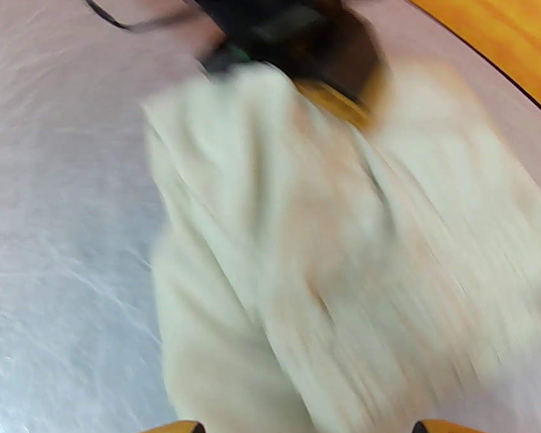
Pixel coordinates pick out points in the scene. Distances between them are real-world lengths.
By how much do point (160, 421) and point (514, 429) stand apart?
0.213 meters

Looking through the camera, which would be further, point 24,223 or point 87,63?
point 87,63

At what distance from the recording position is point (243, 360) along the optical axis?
201mm

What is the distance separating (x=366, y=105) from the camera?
0.216 meters

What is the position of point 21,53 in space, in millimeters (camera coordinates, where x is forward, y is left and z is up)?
(320, 237, 151)

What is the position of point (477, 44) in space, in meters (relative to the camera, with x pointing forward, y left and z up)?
(0.475, -0.270, 0.228)

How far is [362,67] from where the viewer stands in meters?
0.219

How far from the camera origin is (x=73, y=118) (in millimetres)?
286

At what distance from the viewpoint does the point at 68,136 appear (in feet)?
0.901

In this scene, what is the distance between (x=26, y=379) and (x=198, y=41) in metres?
0.317

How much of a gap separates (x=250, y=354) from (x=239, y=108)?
0.395ft

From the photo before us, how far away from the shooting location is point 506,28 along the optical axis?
0.432 meters

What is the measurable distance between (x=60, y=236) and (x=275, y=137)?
0.465 feet

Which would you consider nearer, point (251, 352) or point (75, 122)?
point (251, 352)

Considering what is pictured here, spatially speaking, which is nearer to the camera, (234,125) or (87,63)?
(234,125)

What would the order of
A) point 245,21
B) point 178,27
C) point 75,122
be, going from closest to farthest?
1. point 245,21
2. point 75,122
3. point 178,27

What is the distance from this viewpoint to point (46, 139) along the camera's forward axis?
26.9 centimetres

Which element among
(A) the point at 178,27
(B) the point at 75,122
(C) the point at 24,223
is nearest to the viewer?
(C) the point at 24,223

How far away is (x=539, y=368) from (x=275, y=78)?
0.257 meters

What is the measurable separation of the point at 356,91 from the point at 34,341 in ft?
0.710

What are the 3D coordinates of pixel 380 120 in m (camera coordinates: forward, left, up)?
(0.225, -0.060, 0.053)

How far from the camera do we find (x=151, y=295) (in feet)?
0.730

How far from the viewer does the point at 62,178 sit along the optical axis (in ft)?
0.831
